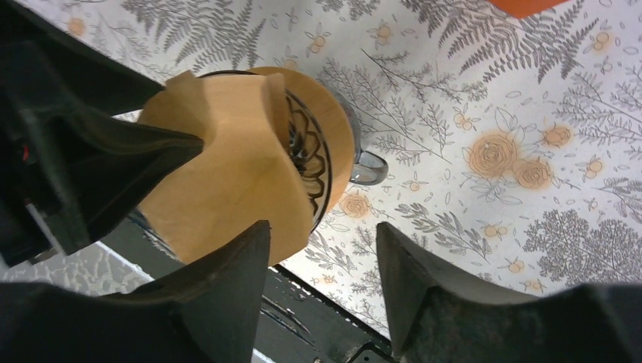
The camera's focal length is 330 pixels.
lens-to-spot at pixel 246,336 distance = 10.7 centimeters
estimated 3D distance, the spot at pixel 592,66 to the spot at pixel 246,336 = 33.8 centimeters
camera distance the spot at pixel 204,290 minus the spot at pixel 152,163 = -8.7 centimeters
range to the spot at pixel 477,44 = 28.6 centimeters
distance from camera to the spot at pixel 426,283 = 7.7 centimeters
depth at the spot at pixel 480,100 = 29.8 centimeters
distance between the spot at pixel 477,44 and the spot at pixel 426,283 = 27.9 centimeters
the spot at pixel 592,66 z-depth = 27.4 centimeters
